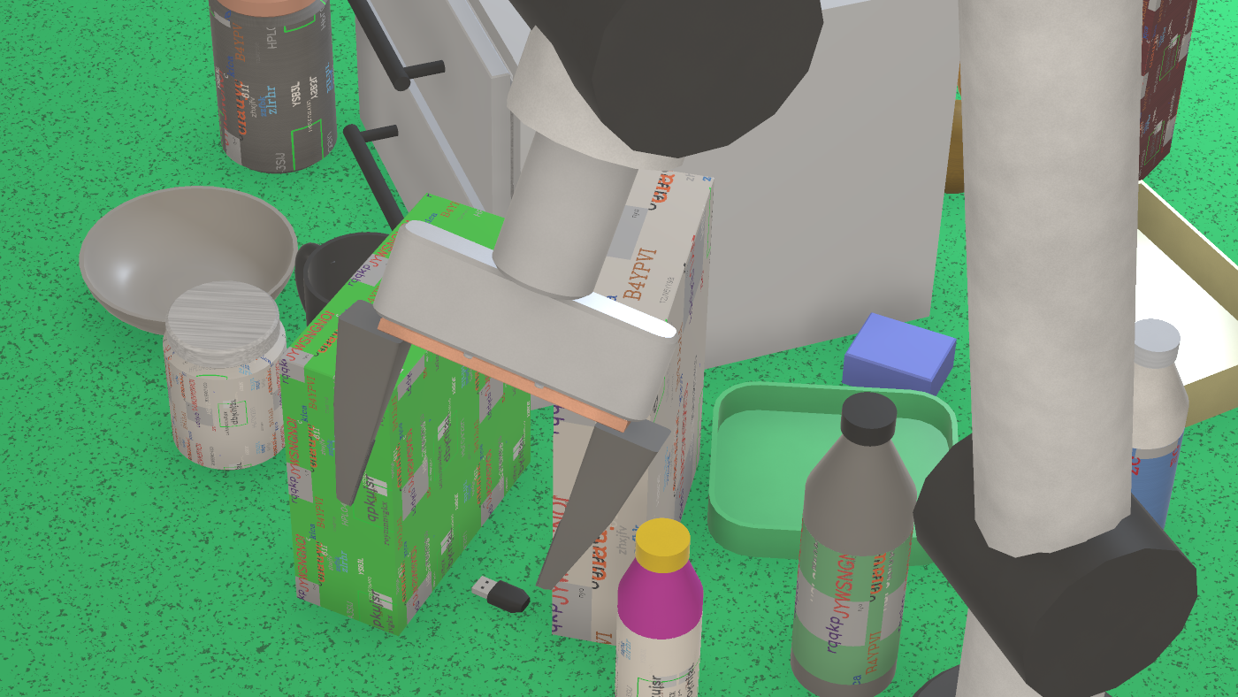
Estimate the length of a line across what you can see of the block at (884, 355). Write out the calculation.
True size ≈ 6.6 cm
Endpoints: (850, 345), (947, 375)
Size in the image = √((947 - 850)² + (375 - 345)²) = 102 px
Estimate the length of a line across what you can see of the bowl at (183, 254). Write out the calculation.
True size ≈ 14.1 cm
Endpoints: (86, 285), (288, 222)
Size in the image = √((288 - 86)² + (285 - 222)²) = 212 px
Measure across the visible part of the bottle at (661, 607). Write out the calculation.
True size ≈ 4.7 cm
Endpoints: (617, 606), (702, 609)
Size in the image = √((702 - 617)² + (609 - 606)²) = 85 px
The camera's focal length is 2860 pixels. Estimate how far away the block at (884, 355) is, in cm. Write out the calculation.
Distance = focal length · true size / size in the image = 2860 · 6.6 / 102 = 185.1 cm
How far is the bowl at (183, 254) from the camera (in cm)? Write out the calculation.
Distance = focal length · true size / size in the image = 2860 · 14.1 / 212 = 190.2 cm
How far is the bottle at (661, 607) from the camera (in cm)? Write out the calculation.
Distance = focal length · true size / size in the image = 2860 · 4.7 / 85 = 158.1 cm
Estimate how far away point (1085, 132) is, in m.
1.247
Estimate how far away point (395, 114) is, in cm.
194.9
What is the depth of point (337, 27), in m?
2.172
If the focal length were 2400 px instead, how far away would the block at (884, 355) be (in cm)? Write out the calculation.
Distance = focal length · true size / size in the image = 2400 · 6.6 / 102 = 155.3 cm
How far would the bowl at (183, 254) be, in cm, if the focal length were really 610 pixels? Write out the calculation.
Distance = focal length · true size / size in the image = 610 · 14.1 / 212 = 40.6 cm
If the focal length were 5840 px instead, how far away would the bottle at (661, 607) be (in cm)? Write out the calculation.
Distance = focal length · true size / size in the image = 5840 · 4.7 / 85 = 322.9 cm
